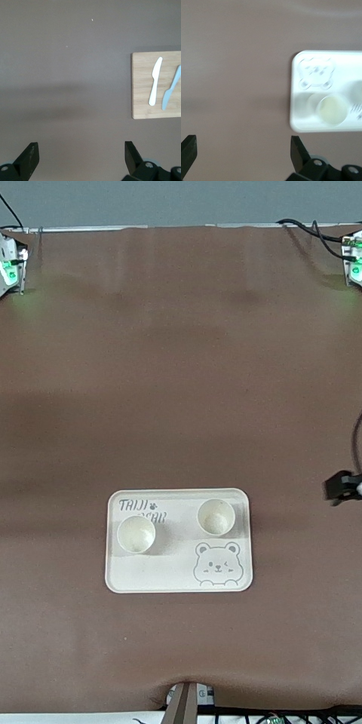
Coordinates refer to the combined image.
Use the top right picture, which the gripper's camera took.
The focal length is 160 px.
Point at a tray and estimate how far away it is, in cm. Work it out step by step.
Pixel: (351, 61)
Edges: (337, 50), (337, 131)
Size in pixels = 131 - 50 = 81 px
Real size ≈ 23.0 cm
Distance from the camera = focal length * real size / size in pixels = 160 * 23.0 / 81 = 45.4 cm
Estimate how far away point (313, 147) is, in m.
0.462
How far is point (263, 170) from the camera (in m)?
0.460
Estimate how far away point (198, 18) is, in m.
0.405
